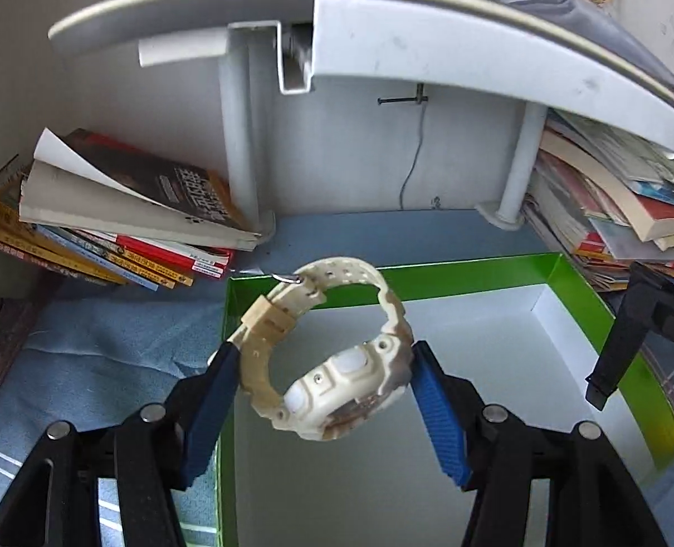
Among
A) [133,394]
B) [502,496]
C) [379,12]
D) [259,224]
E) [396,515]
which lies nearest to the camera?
[502,496]

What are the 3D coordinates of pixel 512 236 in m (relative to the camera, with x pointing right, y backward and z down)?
(0.230, -0.405, -0.047)

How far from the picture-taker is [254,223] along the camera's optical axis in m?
0.372

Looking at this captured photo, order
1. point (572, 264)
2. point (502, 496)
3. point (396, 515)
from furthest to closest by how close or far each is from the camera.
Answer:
1. point (572, 264)
2. point (396, 515)
3. point (502, 496)

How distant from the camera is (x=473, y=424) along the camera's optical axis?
7.5 centimetres

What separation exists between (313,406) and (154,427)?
4.3 cm

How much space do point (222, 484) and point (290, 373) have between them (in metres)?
0.120

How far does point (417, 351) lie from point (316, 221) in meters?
0.332

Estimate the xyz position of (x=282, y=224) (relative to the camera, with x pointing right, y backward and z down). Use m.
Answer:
(-0.067, -0.410, -0.060)

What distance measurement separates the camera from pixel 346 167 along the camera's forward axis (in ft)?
1.372

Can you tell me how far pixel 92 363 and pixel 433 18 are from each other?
311 mm

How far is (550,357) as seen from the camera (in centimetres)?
24.8

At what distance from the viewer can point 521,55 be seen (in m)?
0.092

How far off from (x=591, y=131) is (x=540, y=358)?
0.246 m

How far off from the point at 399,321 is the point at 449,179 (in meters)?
0.403

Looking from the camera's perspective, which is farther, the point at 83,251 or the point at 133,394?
the point at 83,251

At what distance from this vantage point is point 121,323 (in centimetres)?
25.6

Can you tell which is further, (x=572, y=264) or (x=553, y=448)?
(x=572, y=264)

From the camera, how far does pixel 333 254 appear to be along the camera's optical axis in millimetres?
372

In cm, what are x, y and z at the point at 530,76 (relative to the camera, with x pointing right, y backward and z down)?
(7.4, -9.8, -7.3)

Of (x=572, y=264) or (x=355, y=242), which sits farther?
(x=355, y=242)

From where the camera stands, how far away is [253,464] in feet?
0.615

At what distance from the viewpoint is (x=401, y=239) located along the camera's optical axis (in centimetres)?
39.9
